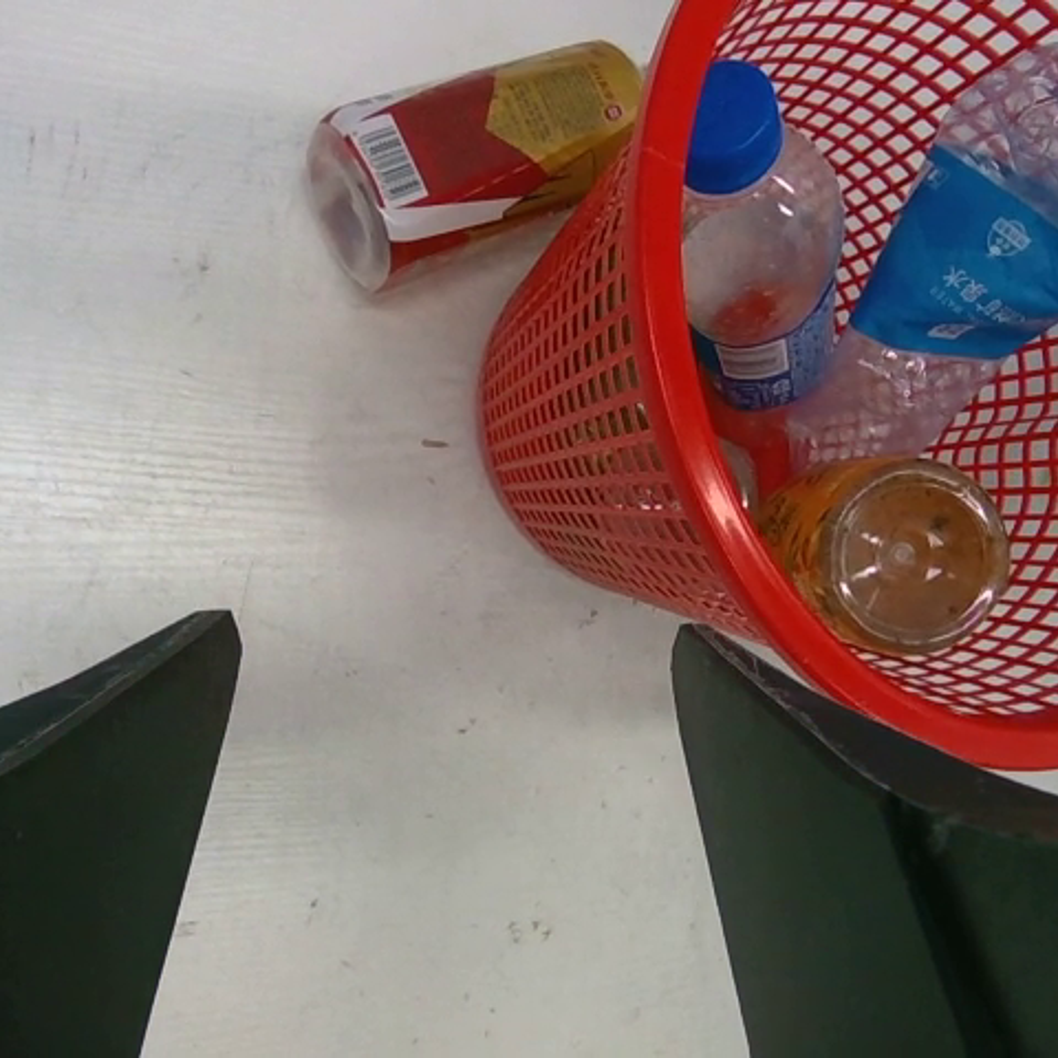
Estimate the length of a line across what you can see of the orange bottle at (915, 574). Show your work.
Actual size ≈ 6.7 cm
Opposite edges: (835, 463), (961, 638)
Size in the image = √((961 − 835)² + (638 − 463)²) = 216 px
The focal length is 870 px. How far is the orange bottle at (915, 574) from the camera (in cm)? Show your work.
Depth = focal length × actual size ÷ size in the image = 870 × 6.7 ÷ 216 = 27.0 cm
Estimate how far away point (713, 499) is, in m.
0.189
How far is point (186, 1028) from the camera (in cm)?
35.5
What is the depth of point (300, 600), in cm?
37.4
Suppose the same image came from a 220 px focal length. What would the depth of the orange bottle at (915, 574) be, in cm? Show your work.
Depth = focal length × actual size ÷ size in the image = 220 × 6.7 ÷ 216 = 6.8 cm
